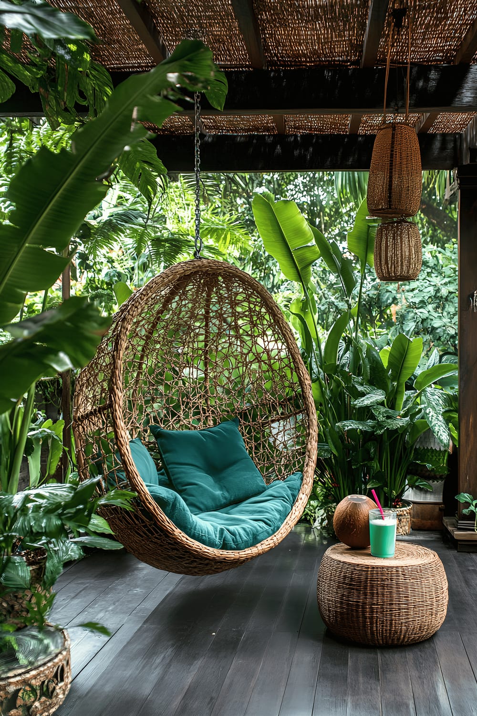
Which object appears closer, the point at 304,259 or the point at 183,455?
the point at 183,455

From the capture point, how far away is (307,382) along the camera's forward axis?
2971mm

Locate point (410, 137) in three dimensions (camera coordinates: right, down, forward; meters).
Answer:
(0.76, -0.97, 2.88)

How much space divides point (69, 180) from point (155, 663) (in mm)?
1785

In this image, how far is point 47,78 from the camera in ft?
7.25

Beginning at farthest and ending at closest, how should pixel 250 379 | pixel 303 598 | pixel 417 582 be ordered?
1. pixel 250 379
2. pixel 303 598
3. pixel 417 582

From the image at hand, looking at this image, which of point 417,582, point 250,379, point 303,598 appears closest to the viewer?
point 417,582

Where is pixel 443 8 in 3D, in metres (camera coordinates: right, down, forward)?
(0.77, -1.31, 2.45)

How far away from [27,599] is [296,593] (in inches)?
55.8

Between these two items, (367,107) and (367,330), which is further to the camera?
(367,330)

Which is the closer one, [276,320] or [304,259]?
[276,320]

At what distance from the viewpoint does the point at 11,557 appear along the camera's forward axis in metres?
1.71

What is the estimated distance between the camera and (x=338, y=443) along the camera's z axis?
3.81m

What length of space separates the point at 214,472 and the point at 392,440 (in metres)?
1.24

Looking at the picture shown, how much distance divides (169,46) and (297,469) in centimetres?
207

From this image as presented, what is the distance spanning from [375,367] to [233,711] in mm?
2223

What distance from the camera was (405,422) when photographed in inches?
142

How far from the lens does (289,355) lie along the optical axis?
10.0 feet

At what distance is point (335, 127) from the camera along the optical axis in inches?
142

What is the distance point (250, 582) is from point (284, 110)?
2219 mm

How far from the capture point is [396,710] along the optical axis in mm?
1961

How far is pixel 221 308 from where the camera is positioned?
3.42m

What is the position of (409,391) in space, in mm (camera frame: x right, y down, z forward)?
(1048, 206, 4004)
